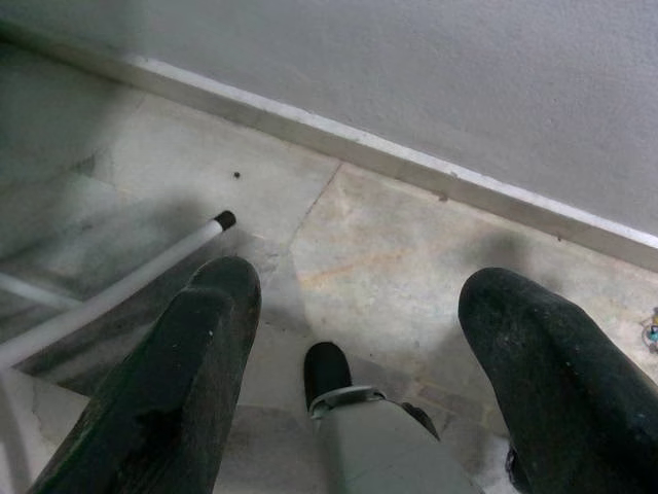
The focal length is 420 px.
Query: Is it the case that the spot at pixel x=361, y=215 is closer to the camera than the spot at pixel x=439, y=93?
Result: nope
Query: Which of the two, the spot at pixel x=89, y=309 or the spot at pixel x=494, y=371, is further from the camera?
Result: the spot at pixel x=89, y=309
Query: I need the actual distance from the spot at pixel x=291, y=366 to the spot at pixel x=466, y=91, not the on-screen one. Measure in millimeters.
Result: 453 mm
Query: How much deeper does the spot at pixel x=291, y=366 sit in the image than the spot at pixel x=466, y=91? Measure in millimeters.
Result: 172 mm
